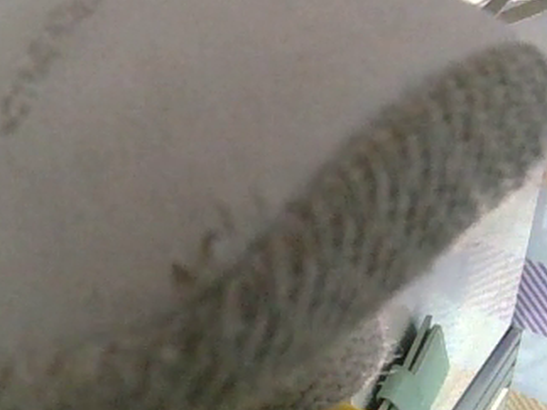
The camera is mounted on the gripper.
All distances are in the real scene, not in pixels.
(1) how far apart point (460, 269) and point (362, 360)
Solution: ~17.5 inches
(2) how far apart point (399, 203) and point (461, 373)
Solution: ~23.2 inches
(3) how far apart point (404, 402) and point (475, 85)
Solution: ~15.2 inches
